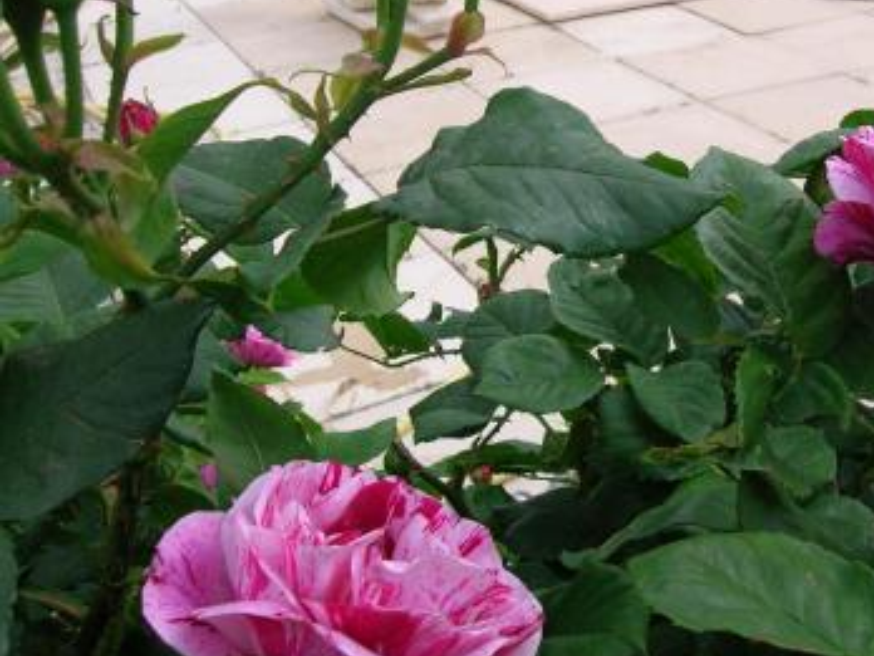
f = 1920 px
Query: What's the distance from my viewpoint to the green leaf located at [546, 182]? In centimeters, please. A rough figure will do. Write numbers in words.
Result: Forty-eight centimetres.
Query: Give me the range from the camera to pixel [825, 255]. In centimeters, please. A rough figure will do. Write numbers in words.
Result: Fifty-three centimetres.
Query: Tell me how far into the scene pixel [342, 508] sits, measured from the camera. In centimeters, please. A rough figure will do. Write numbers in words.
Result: Forty-four centimetres.
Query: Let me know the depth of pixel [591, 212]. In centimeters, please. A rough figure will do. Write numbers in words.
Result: Forty-eight centimetres.
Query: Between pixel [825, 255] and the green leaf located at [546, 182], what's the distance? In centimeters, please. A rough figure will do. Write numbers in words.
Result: Nine centimetres.
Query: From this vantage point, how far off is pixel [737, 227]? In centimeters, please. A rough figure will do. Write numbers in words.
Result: Fifty-four centimetres.
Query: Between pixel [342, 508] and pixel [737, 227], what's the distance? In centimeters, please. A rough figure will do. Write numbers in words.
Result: Fifteen centimetres.
